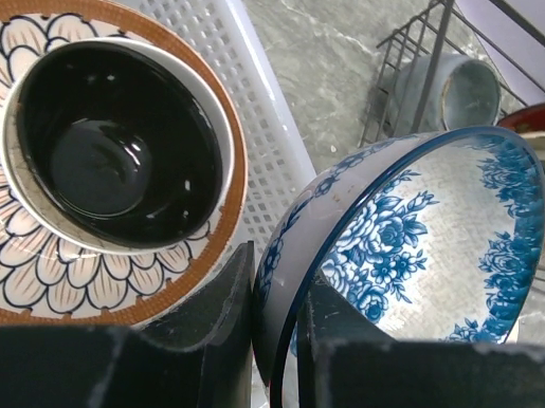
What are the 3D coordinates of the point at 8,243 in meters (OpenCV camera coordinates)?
(-0.158, 0.024, 0.257)

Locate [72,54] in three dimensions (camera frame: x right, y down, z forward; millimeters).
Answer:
(-99, -74, 210)

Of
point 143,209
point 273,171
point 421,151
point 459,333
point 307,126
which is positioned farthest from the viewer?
point 307,126

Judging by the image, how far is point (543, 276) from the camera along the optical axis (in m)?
0.631

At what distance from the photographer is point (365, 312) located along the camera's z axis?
0.170 m

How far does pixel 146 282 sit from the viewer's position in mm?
281

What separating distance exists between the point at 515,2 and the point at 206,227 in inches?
18.10

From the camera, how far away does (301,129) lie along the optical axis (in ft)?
1.365

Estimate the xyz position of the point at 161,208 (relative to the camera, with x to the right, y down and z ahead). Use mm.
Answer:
(-63, 3, 242)

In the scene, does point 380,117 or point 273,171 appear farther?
point 380,117

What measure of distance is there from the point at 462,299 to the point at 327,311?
108mm

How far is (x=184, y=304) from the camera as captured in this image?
0.089 m

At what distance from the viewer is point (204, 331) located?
0.246 feet

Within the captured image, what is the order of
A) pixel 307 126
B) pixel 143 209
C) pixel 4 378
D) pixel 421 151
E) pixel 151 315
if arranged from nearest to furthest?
pixel 4 378 → pixel 421 151 → pixel 143 209 → pixel 151 315 → pixel 307 126

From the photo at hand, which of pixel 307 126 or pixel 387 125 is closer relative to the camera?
pixel 307 126

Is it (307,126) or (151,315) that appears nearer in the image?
(151,315)

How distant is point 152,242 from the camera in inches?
8.28

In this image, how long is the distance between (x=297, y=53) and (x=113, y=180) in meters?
0.245

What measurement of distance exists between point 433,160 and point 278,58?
293mm

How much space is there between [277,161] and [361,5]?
0.831 ft

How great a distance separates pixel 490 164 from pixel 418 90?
0.258 m

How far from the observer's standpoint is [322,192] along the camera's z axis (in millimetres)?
110

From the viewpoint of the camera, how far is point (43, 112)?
0.212m
